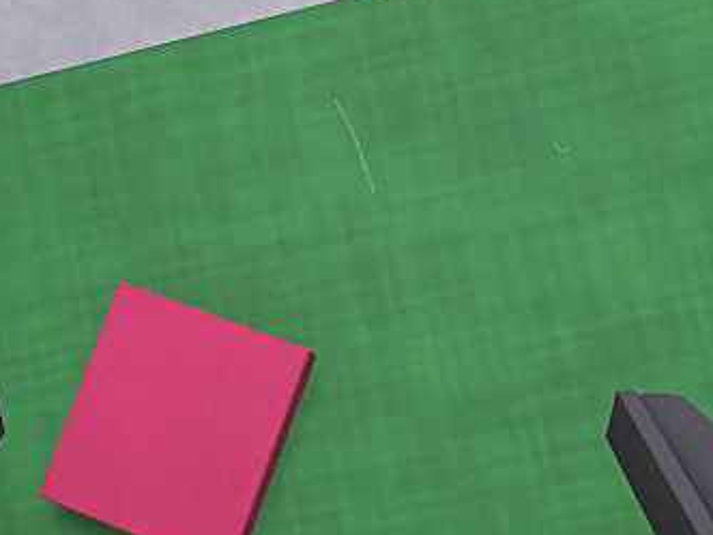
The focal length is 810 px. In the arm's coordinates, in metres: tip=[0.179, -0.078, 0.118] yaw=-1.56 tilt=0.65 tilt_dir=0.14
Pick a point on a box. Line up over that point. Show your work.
Box: pixel (177, 426)
Where the gripper would land, going straight down: (362, 418)
Error right in the picture ~ -0.057 m
Error up in the picture ~ -0.003 m
Picture right, in the arm's axes = (cos(yaw), sin(yaw)) = (cos(-1.56), sin(-1.56)) = (0.011, -1.000)
Picture up, in the arm's axes = (-sin(yaw), cos(yaw)) = (1.000, 0.011)
Move = error right * picture right + error up * picture up = -0.057 * (0.011, -1.000) + (-0.003) * (1.000, 0.011) = (-0.004, 0.057) m
Goal = tip + move = (0.179, -0.078) + (-0.004, 0.057) = (0.175, -0.021) m
Distance to move = sqrt((-0.004)**2 + 0.057**2) = 0.057 m
Lined up to begin with (within 0.02 m)? 0.057 >= 0.02, so no
